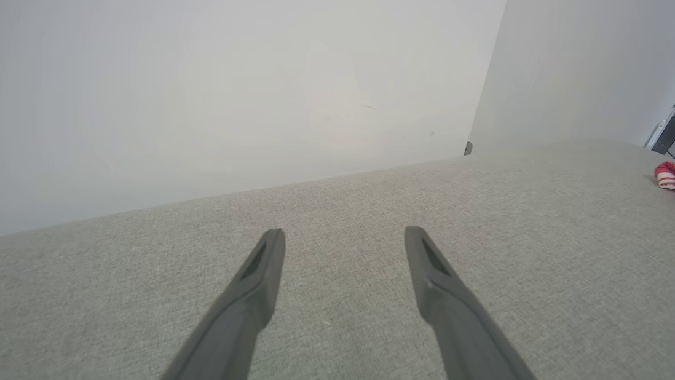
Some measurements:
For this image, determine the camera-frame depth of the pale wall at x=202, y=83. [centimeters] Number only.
40.9
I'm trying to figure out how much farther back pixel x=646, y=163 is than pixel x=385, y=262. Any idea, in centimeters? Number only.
17.6
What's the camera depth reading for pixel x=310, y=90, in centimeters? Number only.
47.2
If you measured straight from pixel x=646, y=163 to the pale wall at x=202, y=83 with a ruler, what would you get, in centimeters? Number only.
62.8
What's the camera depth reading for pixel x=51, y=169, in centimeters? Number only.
38.8
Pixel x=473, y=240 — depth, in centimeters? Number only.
23.2
